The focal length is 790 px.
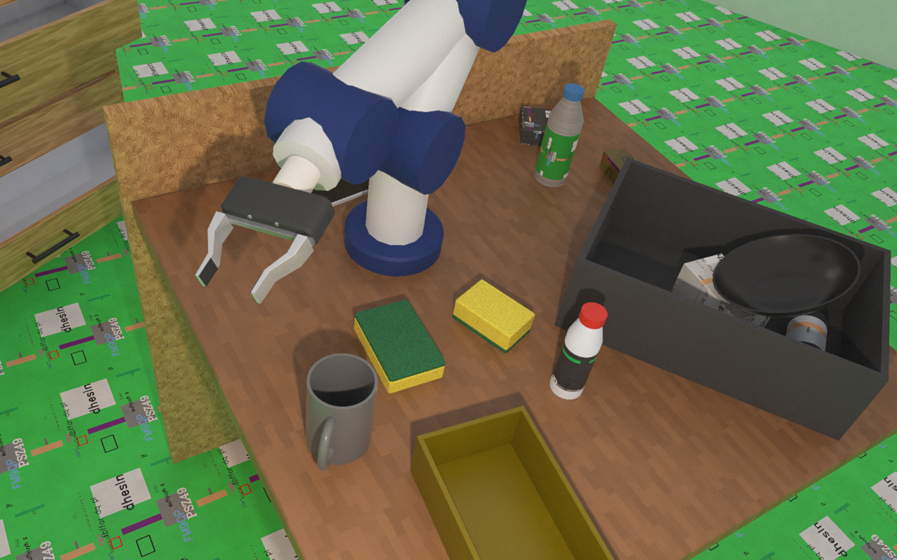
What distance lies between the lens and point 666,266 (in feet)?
3.88

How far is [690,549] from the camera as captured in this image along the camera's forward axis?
2.808 feet

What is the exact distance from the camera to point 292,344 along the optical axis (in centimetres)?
98.5

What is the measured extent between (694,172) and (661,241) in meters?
1.50

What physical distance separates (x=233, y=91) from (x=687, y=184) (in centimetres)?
65.6

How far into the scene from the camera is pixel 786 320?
113.4 cm

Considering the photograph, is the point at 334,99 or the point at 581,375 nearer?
the point at 334,99

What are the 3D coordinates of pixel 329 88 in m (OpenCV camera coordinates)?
(-0.133, -0.215, 0.892)

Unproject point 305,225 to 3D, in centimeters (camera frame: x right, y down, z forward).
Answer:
(-15.0, -5.8, 83.6)

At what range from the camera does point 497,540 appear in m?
0.83

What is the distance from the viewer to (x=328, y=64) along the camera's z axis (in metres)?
2.79

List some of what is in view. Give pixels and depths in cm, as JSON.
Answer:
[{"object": "sponge", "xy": [399, 346], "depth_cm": 96.8}, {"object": "bottle", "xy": [560, 138], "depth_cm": 122.6}]

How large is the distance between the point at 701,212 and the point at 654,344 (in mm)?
255

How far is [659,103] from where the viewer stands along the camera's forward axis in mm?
2907

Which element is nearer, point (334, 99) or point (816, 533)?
point (334, 99)

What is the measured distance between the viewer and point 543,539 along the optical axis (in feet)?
2.75

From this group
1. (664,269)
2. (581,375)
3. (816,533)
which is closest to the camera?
(581,375)

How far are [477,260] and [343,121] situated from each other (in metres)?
0.34
